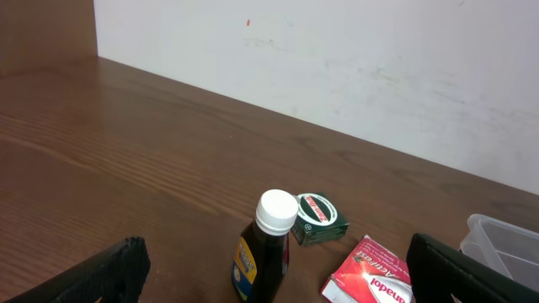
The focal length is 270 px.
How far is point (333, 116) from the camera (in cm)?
59.7
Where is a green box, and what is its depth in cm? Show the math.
Location: (321, 225)
Edge pixels: (314, 194), (323, 241)
Span in the image = sqrt((323 - 314)^2 + (241 - 194)^2) = 48 px
Physical span: about 6.0 cm
Depth = focal length * physical span / span in the image = 270 * 6.0 / 48 = 33.8 cm
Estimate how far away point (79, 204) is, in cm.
29.2
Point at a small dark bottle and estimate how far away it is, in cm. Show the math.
Location: (261, 257)
Edge pixels: (240, 240), (288, 252)
Span in the image = sqrt((288 - 240)^2 + (252 - 240)^2) = 49 px
Physical span: about 4.0 cm
Depth = focal length * physical span / span in the image = 270 * 4.0 / 49 = 22.0 cm
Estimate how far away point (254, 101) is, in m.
0.62
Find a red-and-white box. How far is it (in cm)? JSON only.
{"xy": [369, 280], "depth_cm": 25.5}
